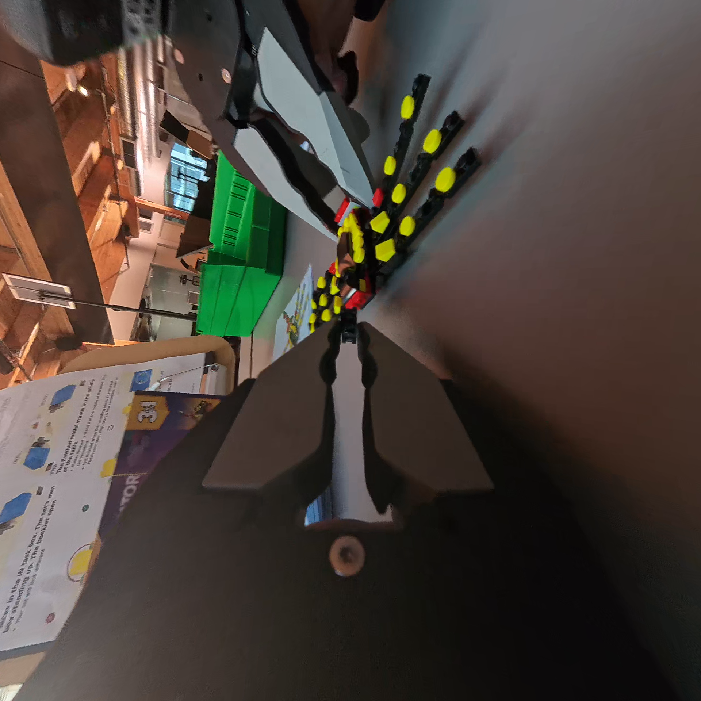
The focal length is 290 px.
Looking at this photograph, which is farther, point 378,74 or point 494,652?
point 378,74

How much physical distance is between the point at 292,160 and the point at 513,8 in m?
0.132

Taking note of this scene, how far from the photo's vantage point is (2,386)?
13.661ft

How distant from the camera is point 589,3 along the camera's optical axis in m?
0.089

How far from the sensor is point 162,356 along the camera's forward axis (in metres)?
0.416

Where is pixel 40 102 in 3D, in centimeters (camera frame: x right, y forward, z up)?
(-313.8, 297.9, 251.3)

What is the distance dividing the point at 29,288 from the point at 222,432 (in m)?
2.785

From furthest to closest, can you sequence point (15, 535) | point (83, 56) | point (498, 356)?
point (15, 535) → point (83, 56) → point (498, 356)

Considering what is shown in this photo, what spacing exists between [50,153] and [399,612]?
5.242 m

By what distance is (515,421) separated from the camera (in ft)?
0.306

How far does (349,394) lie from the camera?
196 millimetres

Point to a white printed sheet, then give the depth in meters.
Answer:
(49,493), 0.316 meters

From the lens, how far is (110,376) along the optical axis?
1.299 feet

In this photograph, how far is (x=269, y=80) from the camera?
0.525 ft

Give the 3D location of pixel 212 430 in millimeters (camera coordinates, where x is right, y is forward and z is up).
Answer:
(-36, 78, -21)

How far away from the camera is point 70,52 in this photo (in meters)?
0.136

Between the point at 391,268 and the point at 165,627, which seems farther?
the point at 391,268

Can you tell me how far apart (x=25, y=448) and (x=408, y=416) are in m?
0.488
